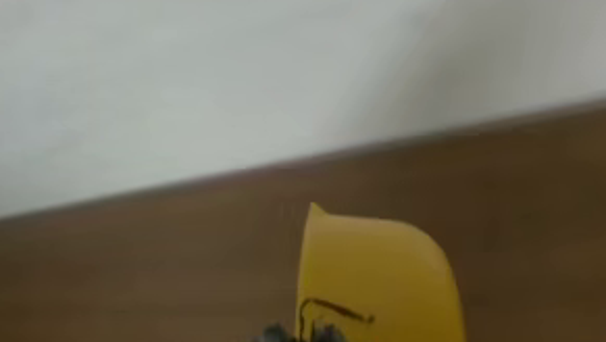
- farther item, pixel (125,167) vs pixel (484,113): Pixel (125,167)
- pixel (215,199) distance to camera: 53.0 centimeters
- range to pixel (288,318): 42.7 centimeters
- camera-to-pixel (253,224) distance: 49.0 centimeters
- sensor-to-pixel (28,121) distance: 53.6 centimeters
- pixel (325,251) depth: 12.5 centimeters
